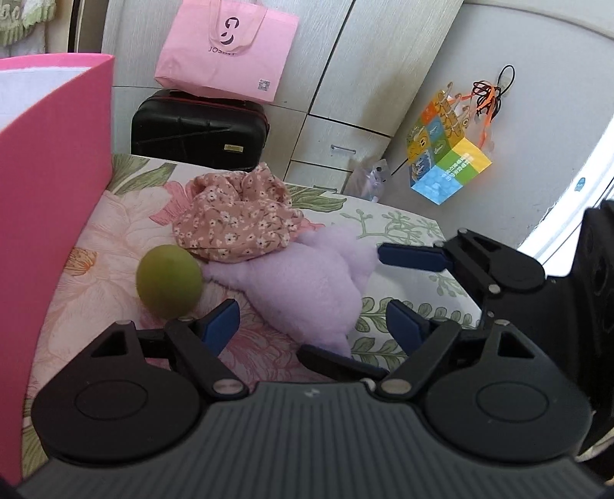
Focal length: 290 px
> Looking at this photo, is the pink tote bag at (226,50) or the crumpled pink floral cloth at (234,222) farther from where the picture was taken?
pink tote bag
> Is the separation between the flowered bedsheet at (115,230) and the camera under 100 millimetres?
No.
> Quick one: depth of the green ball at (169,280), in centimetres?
13.4
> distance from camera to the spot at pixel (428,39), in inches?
28.3
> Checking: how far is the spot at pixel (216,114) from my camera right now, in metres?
0.630
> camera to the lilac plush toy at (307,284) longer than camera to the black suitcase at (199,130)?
No.
